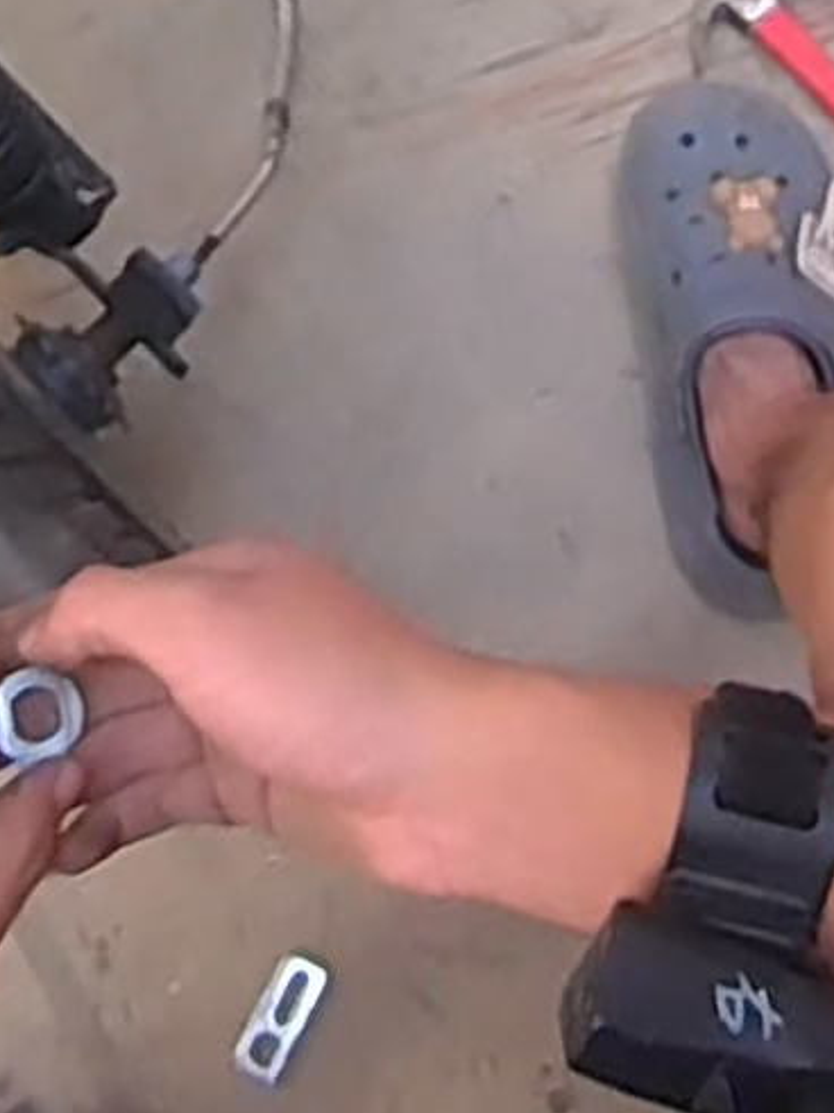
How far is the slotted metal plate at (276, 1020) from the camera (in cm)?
81.2
